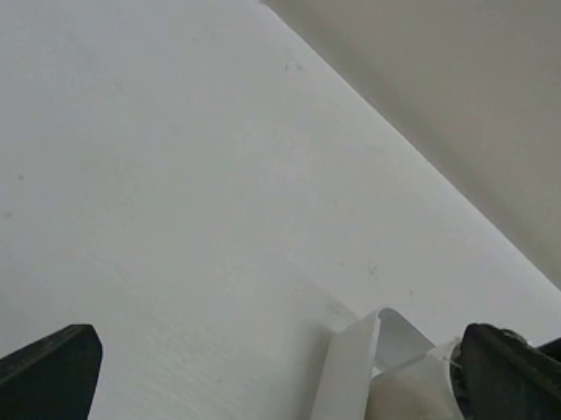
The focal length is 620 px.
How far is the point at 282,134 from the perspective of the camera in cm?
47.9

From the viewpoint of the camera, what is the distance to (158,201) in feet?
1.17

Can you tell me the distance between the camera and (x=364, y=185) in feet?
1.70

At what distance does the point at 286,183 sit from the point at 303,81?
5.31 inches

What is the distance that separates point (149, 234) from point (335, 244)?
15.6cm

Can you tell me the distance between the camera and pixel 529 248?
2.243ft

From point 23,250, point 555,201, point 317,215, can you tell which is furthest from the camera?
point 555,201

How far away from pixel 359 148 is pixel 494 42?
0.17 m

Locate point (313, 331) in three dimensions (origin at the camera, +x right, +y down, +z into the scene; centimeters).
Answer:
(2.0, 7.6, 38.1)

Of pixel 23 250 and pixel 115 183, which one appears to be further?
pixel 115 183

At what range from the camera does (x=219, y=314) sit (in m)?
0.34

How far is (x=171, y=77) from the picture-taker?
424mm

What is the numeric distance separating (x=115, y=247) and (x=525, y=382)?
248 mm

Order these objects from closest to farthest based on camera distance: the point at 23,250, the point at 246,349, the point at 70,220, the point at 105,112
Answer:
the point at 23,250 < the point at 70,220 < the point at 246,349 < the point at 105,112

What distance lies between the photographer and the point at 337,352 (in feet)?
1.20

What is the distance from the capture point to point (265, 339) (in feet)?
1.15

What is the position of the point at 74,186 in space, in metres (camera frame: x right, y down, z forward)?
(-0.105, -0.011, 0.322)

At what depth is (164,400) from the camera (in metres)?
0.29

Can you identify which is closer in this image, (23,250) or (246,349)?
(23,250)

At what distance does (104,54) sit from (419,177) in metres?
0.32

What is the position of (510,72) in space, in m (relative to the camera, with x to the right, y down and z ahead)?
(0.219, -0.130, 0.596)

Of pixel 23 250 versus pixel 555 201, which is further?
pixel 555 201

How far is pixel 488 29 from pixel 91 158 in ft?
1.32
